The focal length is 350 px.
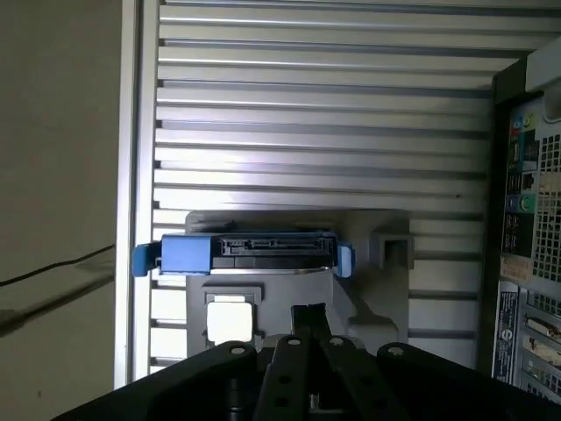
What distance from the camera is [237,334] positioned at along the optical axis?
322 mm

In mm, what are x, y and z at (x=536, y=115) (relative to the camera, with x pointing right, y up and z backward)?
(205, 80, -274)

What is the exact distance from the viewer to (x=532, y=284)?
277 mm

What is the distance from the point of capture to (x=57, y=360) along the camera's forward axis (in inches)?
46.65

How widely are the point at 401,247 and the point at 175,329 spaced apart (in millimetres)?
231

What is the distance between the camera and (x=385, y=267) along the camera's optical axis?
333 millimetres

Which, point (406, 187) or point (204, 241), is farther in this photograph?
point (406, 187)

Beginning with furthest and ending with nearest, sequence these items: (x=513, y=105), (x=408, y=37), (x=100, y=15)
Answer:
(x=100, y=15) → (x=408, y=37) → (x=513, y=105)

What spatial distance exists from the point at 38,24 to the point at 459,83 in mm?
1388

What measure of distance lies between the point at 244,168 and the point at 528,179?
0.246 metres

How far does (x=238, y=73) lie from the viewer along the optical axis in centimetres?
33.7

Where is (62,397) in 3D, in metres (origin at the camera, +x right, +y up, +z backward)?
(-0.755, -0.634, -1.193)

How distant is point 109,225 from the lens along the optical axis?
1168 mm

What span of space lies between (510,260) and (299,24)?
0.291m

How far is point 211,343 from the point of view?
1.062 ft

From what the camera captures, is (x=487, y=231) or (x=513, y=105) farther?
(x=487, y=231)

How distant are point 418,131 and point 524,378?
24.1 centimetres

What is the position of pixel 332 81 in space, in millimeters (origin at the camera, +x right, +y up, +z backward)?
(51, 129, -334)

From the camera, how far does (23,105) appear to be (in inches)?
45.89

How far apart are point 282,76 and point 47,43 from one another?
48.11 inches

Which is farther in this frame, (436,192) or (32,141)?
(32,141)

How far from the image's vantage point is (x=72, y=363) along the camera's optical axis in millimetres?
1189

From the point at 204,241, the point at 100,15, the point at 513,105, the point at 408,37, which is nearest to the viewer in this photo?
the point at 204,241
